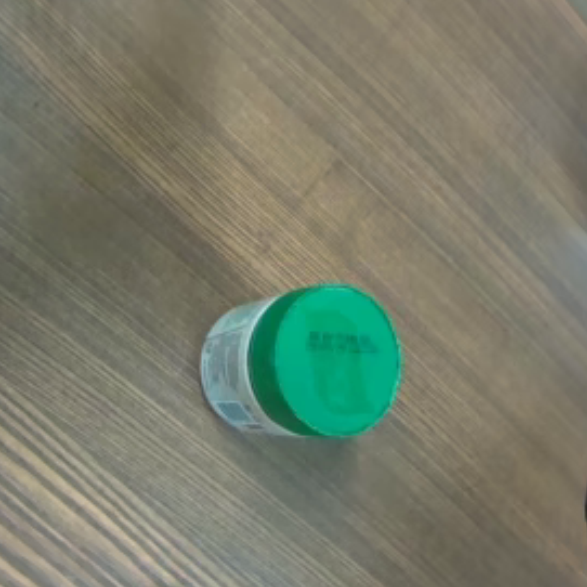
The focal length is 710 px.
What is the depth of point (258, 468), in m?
0.36
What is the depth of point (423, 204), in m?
0.46
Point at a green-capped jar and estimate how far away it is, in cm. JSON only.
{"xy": [302, 347], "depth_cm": 29.6}
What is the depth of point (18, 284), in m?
0.33
